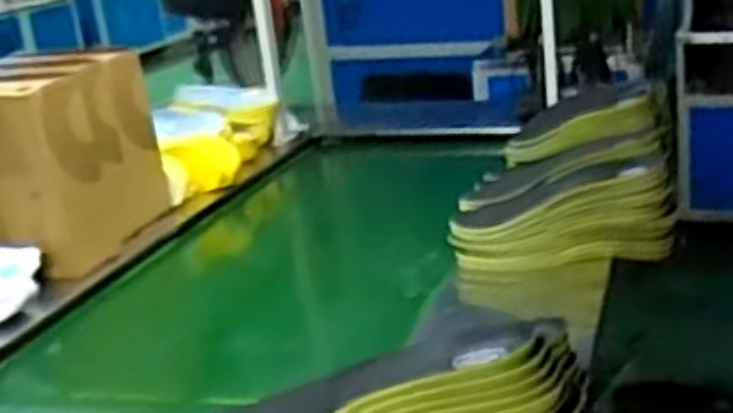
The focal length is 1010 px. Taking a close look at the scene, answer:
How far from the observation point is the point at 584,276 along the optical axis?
4.441ft

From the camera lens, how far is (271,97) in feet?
7.40

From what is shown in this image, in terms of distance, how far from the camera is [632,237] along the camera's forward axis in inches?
54.53

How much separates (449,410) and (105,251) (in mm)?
1018

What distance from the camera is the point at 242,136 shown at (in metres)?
2.10

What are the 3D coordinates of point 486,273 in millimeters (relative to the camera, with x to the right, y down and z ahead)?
(173, 95, 1428)

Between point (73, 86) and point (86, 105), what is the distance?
58mm

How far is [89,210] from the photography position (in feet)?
5.28

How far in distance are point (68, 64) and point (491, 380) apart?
105.5 centimetres

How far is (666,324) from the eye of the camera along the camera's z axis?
8.476 feet

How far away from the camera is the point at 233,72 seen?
8.259 ft

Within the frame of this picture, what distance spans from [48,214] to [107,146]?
0.601 ft

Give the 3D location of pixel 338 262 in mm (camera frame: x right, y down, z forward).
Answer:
(-62, 140, 2523)

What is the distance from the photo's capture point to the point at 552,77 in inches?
80.90

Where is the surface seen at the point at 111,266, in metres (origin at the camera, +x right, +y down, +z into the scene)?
(-0.393, 0.096, 1.659)

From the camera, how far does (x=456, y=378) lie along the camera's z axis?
2.419ft
